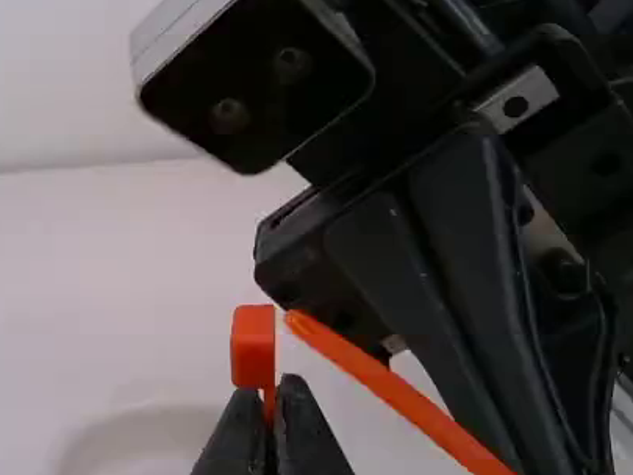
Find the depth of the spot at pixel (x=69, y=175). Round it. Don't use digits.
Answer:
Eighty-five centimetres
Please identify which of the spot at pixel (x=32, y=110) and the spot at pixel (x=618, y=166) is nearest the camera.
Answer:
The spot at pixel (x=618, y=166)
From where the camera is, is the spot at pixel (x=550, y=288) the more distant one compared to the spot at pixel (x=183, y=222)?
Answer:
No
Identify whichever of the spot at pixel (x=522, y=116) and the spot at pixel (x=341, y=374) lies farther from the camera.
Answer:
The spot at pixel (x=341, y=374)
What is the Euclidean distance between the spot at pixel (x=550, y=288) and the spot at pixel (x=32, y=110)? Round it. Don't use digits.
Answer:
Eighty-three centimetres
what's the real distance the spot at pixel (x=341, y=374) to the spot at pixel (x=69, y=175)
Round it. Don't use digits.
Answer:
Fifty-three centimetres
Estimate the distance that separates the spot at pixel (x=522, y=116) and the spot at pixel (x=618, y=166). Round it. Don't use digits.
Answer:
Three centimetres
